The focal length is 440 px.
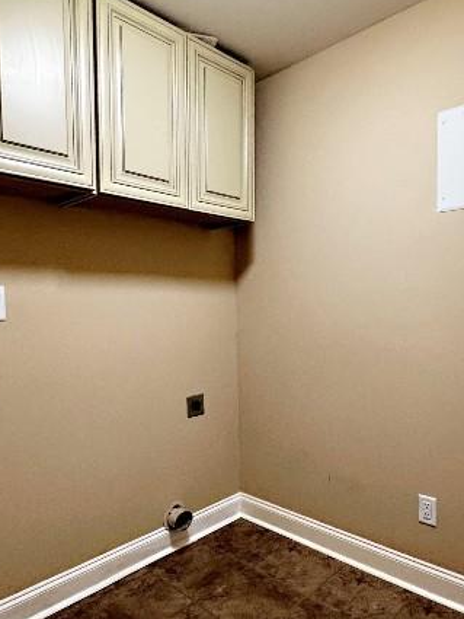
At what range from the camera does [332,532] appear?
2067 mm

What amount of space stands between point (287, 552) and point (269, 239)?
63.2 inches

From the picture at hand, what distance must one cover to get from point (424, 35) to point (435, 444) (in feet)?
5.49

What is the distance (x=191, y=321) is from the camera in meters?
2.32

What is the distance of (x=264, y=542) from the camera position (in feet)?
7.23

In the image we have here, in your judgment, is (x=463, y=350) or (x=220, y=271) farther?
(x=220, y=271)

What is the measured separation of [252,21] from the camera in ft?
6.36

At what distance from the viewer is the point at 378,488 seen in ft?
6.31

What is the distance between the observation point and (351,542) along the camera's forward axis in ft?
6.54

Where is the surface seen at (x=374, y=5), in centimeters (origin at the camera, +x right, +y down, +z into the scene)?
(59, -124, 182)

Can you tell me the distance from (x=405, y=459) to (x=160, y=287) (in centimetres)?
139

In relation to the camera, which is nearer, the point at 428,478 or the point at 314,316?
the point at 428,478

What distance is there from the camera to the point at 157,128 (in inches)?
73.6

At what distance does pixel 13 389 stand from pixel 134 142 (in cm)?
108

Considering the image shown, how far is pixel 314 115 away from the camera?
2.16 meters

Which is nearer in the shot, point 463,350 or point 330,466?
point 463,350

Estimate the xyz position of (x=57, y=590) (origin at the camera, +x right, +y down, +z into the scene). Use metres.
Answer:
(-0.70, 1.15, 1.77)

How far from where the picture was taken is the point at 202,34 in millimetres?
2046

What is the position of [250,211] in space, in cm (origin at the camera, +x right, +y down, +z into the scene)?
(11, -49, 228)

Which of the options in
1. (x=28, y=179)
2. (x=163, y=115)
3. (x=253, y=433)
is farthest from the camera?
(x=253, y=433)

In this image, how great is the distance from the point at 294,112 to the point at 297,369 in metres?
1.31

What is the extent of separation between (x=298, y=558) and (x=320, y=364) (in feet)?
3.10

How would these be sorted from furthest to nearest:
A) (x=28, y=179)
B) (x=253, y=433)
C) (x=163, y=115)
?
1. (x=253, y=433)
2. (x=163, y=115)
3. (x=28, y=179)
